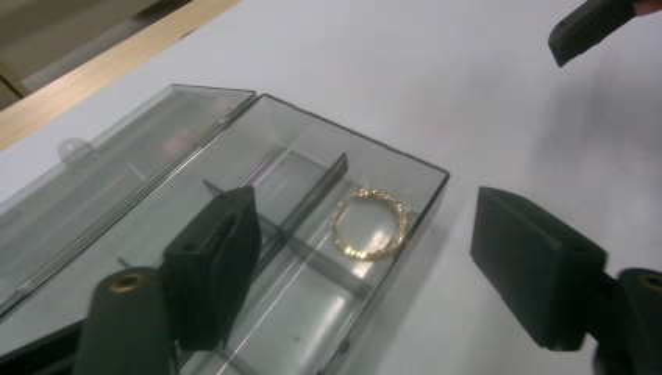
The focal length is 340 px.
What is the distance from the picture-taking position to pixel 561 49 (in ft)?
0.61

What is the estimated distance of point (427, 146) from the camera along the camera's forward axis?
228 mm

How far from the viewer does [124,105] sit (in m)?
0.28

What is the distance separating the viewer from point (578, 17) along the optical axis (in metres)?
0.18

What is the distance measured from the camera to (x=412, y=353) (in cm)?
15.4

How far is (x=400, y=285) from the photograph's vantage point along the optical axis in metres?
0.17

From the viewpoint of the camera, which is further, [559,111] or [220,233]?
[559,111]

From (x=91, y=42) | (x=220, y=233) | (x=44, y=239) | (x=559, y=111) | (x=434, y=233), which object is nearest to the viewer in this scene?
(x=220, y=233)

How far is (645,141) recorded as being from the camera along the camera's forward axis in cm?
21.6

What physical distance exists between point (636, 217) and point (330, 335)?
178mm

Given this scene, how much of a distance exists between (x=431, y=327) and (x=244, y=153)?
0.16 m

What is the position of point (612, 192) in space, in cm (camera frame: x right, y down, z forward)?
(16.5, 0.4, 19.5)

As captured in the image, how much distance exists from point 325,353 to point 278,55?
0.829 feet

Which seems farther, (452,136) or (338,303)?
(452,136)

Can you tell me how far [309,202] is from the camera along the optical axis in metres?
0.19

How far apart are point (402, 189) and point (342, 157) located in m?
0.04

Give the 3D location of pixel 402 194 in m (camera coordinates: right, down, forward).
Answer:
(0.044, 0.005, 0.206)
